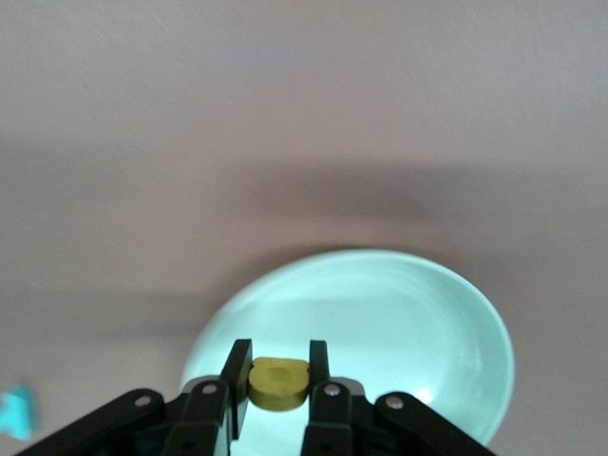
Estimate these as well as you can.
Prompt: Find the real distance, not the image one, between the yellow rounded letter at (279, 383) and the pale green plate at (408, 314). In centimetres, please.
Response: roughly 11.5 cm

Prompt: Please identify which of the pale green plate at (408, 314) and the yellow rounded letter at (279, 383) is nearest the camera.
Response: the yellow rounded letter

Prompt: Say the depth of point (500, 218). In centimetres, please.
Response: roughly 21.7 cm

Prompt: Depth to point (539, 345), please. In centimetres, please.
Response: roughly 25.0 cm

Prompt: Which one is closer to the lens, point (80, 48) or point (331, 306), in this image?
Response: point (80, 48)

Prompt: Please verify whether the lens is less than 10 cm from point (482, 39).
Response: no

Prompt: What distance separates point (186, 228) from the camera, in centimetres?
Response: roughly 20.1 cm

